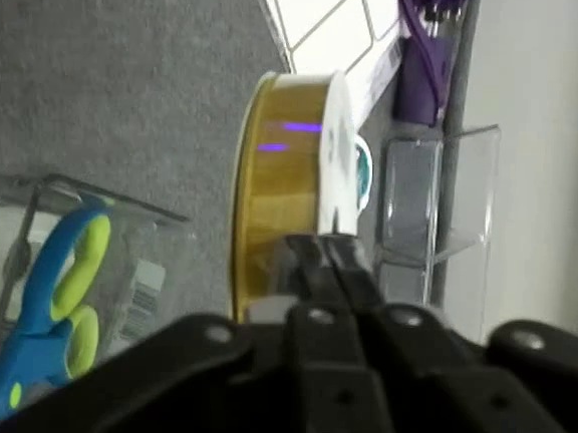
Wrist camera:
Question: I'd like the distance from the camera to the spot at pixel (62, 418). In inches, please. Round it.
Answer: approximately 4 inches

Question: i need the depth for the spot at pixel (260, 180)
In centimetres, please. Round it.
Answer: approximately 17 centimetres

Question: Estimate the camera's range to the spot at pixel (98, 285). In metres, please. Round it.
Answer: approximately 0.30 metres

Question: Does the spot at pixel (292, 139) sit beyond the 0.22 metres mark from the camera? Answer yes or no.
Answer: no

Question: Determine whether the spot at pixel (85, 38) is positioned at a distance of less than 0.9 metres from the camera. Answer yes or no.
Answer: yes

